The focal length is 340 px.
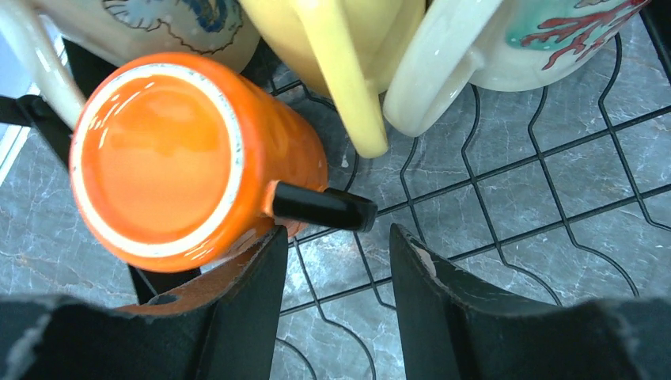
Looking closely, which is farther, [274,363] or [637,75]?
[274,363]

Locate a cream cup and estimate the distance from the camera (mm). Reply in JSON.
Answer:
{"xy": [506, 40], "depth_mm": 130}

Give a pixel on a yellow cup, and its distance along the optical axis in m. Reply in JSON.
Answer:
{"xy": [340, 47], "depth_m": 0.115}

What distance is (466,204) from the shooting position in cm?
20.7

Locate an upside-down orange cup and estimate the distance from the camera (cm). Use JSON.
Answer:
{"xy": [158, 154], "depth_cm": 12.1}

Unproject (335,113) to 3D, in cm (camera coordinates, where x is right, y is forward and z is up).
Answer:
(-0.4, 22.3, 5.1)

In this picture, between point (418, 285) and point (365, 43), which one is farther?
point (365, 43)

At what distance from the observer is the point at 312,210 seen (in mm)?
127

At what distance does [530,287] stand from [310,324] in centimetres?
13.8

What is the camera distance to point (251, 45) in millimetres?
201

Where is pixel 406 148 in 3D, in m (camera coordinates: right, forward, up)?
(0.041, 0.214, 0.027)

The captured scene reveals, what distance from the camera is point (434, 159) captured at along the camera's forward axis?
0.692 feet

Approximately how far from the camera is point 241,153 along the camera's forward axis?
11.6 centimetres

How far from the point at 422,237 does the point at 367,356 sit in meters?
0.08

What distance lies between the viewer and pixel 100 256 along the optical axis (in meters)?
0.26

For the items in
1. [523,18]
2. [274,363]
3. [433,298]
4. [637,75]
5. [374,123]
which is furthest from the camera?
[274,363]

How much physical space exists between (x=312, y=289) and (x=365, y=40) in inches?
6.22

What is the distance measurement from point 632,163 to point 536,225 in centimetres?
6.1

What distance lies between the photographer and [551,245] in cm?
19.7

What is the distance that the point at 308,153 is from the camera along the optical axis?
17.2 centimetres
